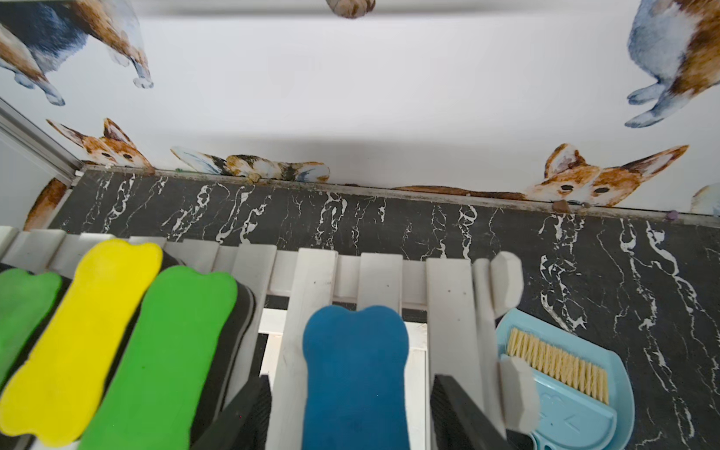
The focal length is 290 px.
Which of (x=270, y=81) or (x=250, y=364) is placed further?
(x=270, y=81)

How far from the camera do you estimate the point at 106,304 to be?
0.385 feet

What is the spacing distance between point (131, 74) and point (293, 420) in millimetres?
502

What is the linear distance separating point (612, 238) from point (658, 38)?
0.813ft

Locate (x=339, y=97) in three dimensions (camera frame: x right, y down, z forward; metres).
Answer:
(-0.028, -0.157, 0.386)

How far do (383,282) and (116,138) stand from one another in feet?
2.085

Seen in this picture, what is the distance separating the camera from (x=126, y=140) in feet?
1.743

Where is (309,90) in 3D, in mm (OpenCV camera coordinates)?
(-68, -166, 385)

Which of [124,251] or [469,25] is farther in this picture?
[469,25]

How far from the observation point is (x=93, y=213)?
1.716 ft

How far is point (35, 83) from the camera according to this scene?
17.45 inches

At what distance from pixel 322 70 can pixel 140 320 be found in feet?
1.070

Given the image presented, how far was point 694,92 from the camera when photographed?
318 millimetres

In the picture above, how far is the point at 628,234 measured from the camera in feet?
1.414

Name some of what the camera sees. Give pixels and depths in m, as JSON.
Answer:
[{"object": "blue eraser", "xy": [353, 348], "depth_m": 0.104}]

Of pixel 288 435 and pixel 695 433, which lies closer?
pixel 288 435

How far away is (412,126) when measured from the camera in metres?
0.406

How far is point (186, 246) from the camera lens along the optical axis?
0.493 ft
